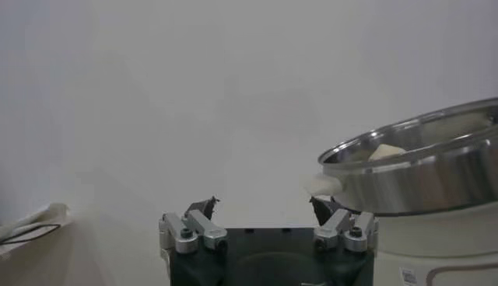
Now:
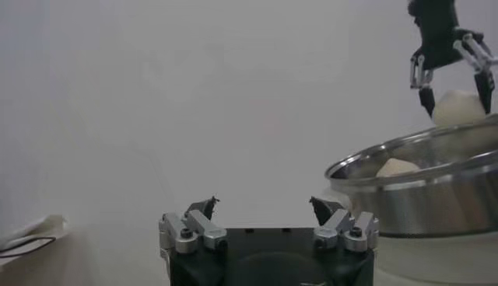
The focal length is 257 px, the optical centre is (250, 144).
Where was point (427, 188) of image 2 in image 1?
[412, 169]
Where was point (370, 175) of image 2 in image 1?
[362, 159]
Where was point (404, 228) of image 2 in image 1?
[390, 206]
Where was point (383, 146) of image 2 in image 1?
[374, 133]
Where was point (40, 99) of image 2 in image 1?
[40, 90]
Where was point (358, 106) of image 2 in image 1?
[352, 95]
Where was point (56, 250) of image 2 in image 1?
[61, 237]
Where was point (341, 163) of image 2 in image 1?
[334, 150]
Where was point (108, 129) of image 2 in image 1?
[108, 119]
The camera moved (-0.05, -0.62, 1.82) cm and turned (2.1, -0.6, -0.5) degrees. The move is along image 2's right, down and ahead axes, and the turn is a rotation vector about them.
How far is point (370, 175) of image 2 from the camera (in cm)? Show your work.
Same point in image 1: (362, 159)
Lens distortion: small
With the camera's turn undone = (362, 159) rotated by (-2.1, 0.6, 0.5) degrees = (365, 170)
Disparity in x = 365 - 370 = -5 px, too small to triangulate
Estimated depth ~ 47.9 cm
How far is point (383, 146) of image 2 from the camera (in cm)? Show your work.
Same point in image 1: (374, 133)
Lens distortion: small
With the camera's turn undone = (374, 133) rotated by (-2.1, 0.6, 0.5) degrees = (377, 143)
Disparity in x = 377 - 383 = -6 px, too small to triangulate
Estimated depth ~ 50.1 cm
